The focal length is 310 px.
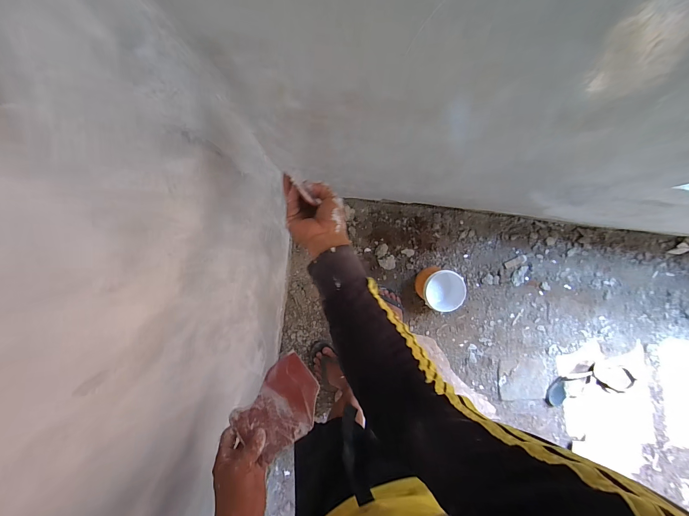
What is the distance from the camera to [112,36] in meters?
0.25

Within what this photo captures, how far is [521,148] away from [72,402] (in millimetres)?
672

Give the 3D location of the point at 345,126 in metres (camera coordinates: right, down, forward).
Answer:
(0.002, -0.220, 0.513)

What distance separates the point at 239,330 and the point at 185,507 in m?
0.31

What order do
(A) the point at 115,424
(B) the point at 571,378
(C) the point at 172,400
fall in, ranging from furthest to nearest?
(B) the point at 571,378, (C) the point at 172,400, (A) the point at 115,424

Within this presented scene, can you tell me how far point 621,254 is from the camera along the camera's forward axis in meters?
1.24

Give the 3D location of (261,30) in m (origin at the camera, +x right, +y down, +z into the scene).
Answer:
(-0.083, -0.228, 0.306)

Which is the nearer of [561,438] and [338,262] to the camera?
[338,262]

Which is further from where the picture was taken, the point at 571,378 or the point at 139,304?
the point at 571,378

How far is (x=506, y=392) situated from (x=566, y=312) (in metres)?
0.41

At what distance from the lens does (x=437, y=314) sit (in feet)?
4.19

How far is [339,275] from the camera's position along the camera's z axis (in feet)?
1.38

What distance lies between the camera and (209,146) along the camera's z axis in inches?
17.44

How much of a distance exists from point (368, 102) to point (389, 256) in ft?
2.85

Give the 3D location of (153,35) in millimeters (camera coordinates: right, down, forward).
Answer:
(-188, -220, 303)

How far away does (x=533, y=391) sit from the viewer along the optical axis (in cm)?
125.9

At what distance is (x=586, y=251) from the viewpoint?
1.25m

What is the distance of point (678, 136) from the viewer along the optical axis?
42.4 cm

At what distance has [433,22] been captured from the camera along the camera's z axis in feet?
0.90

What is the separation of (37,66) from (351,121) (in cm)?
37.6

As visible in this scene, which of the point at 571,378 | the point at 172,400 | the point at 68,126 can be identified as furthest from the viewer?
the point at 571,378

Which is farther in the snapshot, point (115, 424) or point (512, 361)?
point (512, 361)

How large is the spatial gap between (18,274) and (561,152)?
69.0cm
